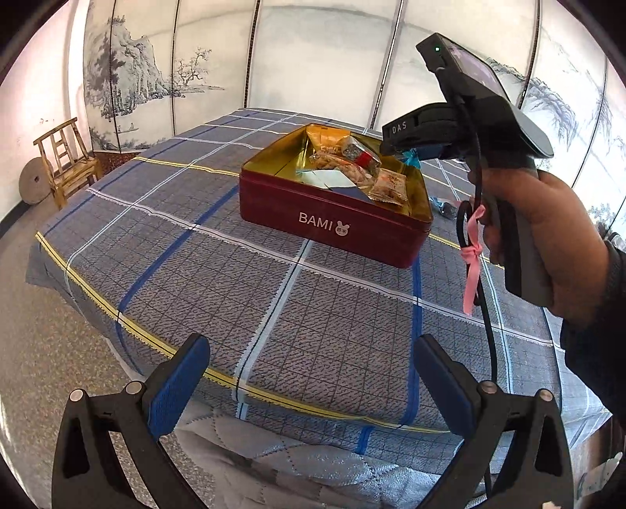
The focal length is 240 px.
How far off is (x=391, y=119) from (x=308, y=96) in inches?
12.10

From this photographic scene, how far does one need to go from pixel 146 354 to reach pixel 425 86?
93.4 cm

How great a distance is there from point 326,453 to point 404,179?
1.101 feet

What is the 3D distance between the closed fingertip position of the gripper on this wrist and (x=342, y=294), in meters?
0.056

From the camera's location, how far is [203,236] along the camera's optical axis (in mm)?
199

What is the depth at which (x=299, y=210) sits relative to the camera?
0.652ft

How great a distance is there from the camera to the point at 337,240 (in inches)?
8.25

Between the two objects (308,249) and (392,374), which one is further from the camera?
(308,249)

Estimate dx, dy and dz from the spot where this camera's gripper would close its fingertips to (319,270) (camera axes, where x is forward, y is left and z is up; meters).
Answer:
(0.062, -0.007, 0.031)

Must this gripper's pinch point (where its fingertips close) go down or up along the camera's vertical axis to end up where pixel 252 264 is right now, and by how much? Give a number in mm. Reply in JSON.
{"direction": "up", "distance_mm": 36}

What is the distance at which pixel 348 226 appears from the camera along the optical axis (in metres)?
0.196

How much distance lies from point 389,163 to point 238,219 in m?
0.274

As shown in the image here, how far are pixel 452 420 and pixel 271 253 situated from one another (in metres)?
0.173

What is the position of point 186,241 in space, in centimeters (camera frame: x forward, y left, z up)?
(19.1, 11.1, 2.2)

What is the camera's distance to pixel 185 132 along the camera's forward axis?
414mm

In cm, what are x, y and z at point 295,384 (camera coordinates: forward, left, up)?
(12.6, 0.9, -6.8)

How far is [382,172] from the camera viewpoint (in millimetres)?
309

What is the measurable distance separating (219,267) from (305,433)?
0.483 feet

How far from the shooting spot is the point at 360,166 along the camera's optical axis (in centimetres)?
31.0

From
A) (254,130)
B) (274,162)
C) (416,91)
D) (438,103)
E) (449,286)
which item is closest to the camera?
(438,103)

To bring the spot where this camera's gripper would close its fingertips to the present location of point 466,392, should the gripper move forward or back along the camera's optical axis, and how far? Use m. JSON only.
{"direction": "back", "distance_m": 0.071}

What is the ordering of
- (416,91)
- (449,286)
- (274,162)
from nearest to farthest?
(449,286) < (274,162) < (416,91)

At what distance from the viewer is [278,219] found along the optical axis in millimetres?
211

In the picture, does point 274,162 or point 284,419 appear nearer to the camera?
point 284,419

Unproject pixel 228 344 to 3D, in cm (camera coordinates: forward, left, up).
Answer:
(13.6, 5.1, -4.8)

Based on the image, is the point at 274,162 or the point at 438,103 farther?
the point at 274,162

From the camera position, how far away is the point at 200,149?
1.121ft
